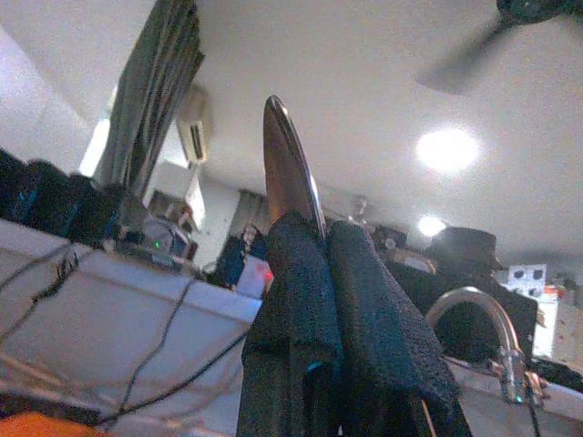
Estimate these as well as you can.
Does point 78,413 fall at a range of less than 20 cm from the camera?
no
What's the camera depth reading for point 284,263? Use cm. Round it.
8 cm
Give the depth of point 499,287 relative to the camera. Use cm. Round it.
72 cm
